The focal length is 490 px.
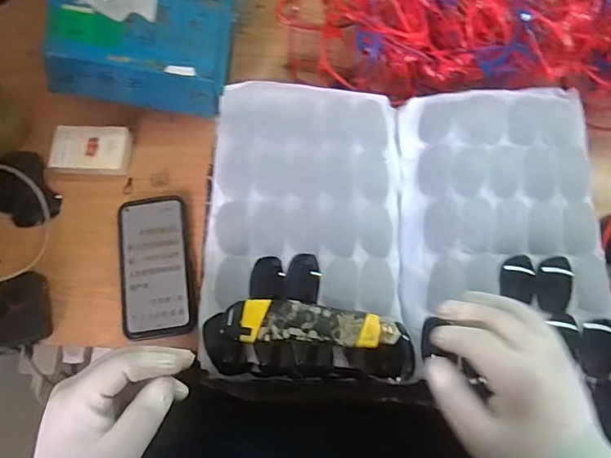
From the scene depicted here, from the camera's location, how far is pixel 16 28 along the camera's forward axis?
679 millimetres

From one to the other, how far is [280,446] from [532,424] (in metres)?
0.29

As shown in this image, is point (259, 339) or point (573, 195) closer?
point (259, 339)

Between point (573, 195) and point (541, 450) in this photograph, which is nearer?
point (541, 450)

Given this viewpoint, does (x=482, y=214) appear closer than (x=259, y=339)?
No

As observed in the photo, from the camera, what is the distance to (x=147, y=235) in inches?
22.97

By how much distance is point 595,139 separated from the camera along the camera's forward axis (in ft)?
2.02

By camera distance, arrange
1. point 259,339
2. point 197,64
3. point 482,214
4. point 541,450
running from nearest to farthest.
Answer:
point 541,450, point 259,339, point 482,214, point 197,64

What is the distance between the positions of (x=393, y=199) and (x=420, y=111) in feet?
0.32

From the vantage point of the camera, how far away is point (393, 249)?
491 mm

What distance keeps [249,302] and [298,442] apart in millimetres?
182

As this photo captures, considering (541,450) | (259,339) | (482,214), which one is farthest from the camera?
(482,214)

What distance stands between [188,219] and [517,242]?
365mm

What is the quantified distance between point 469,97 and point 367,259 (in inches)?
8.15

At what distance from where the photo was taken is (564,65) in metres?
0.51

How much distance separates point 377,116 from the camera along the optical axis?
51.3 cm

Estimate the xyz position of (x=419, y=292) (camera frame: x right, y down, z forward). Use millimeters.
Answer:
(112, 62, 481)

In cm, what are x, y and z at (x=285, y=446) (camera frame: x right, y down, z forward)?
(-2.1, 23.1, 52.1)

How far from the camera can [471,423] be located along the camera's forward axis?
0.33 meters

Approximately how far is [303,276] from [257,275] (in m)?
0.05

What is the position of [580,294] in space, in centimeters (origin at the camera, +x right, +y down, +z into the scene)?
(26.0, 6.2, 46.3)

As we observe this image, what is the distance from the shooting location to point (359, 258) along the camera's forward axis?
1.580ft

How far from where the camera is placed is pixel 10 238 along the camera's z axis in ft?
1.94
